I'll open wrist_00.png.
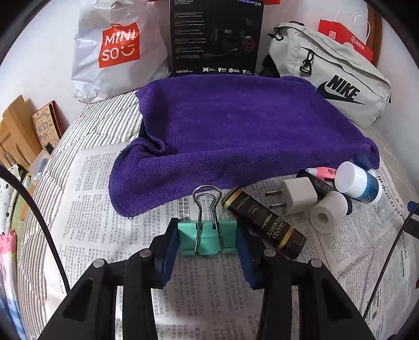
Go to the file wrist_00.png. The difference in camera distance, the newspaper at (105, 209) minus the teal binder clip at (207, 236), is 22 millimeters.
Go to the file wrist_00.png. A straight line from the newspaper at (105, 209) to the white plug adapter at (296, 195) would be 170 millimeters long.
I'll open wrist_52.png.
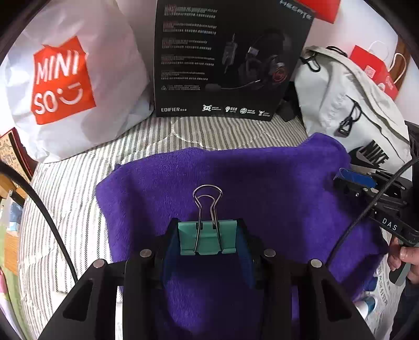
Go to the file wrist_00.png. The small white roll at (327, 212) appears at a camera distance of 104 millimeters.
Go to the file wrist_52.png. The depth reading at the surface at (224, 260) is 133 millimeters.
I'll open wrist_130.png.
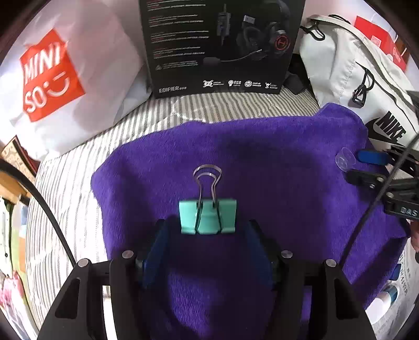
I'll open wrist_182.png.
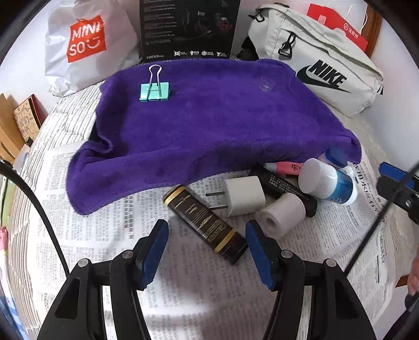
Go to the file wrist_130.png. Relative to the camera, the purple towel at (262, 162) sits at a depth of 151 millimeters.
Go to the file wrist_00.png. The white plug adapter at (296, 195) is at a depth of 115 millimeters.
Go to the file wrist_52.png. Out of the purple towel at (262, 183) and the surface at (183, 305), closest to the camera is the surface at (183, 305).
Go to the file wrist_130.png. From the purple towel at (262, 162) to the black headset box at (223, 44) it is 159 millimeters.
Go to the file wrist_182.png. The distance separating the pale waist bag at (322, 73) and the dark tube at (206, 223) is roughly 378 millimeters.
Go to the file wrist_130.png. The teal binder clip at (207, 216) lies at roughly 114 millimeters from the camera.
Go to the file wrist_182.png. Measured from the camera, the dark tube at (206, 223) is 121 millimeters away.
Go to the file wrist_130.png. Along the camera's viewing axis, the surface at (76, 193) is 141 millimeters out.
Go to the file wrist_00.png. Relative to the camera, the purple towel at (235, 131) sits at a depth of 191 millimeters.
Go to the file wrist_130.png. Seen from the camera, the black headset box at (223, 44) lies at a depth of 149 millimeters.
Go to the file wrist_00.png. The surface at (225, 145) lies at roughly 174 millimeters from the camera.
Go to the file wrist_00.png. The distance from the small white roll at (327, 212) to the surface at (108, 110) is 363 millimeters.
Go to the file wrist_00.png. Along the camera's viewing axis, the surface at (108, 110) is 247 millimeters out.
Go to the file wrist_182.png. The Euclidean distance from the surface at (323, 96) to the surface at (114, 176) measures 426 millimeters.
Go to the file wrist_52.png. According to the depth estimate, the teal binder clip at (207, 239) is 106 millimeters from the camera.
